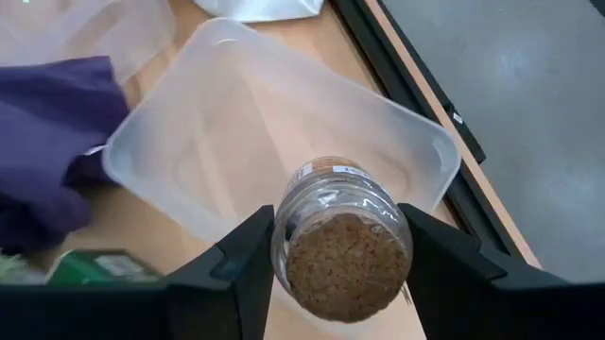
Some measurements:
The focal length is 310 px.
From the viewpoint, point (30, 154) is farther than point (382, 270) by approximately 98 mm.
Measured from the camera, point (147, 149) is 259 mm away.
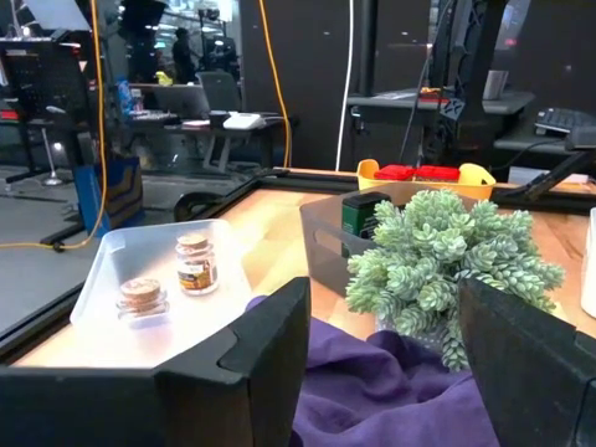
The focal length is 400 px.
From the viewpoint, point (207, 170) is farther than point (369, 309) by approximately 3200 mm.
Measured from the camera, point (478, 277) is 253 mm away.
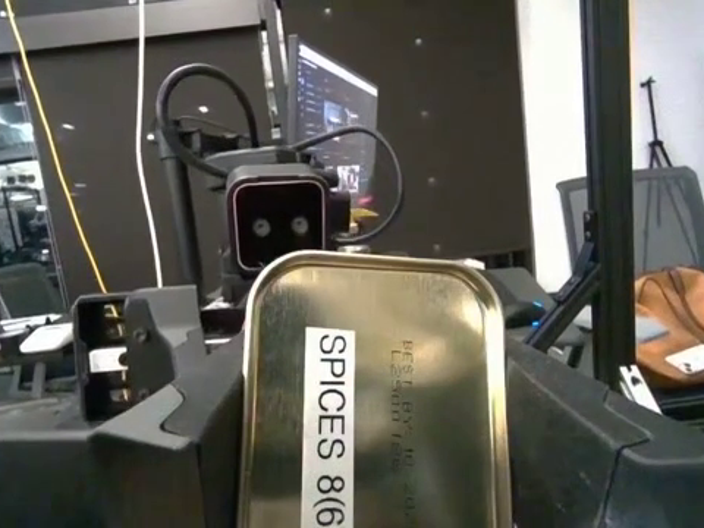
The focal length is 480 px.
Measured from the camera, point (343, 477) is 82 mm away.
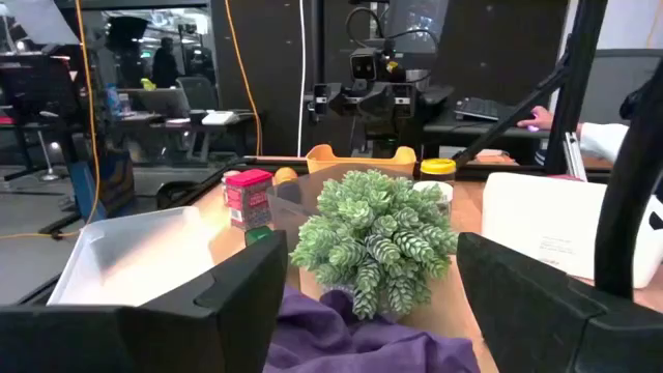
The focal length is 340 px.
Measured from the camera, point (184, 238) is 433 mm away.
